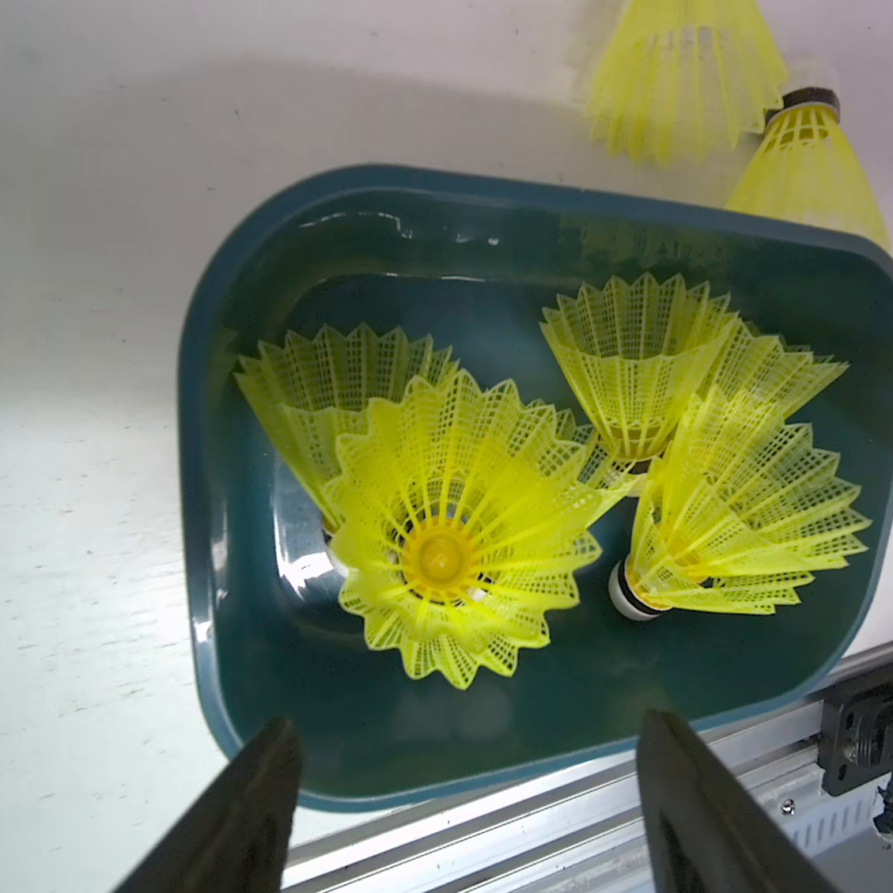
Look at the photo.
- What width must the gripper clear to close on the shuttlecock at column 467, row 505?
- About 7.6 cm across.
- Find the depth of the shuttlecock at column 467, row 505.
- Somewhere near 15.4 cm.
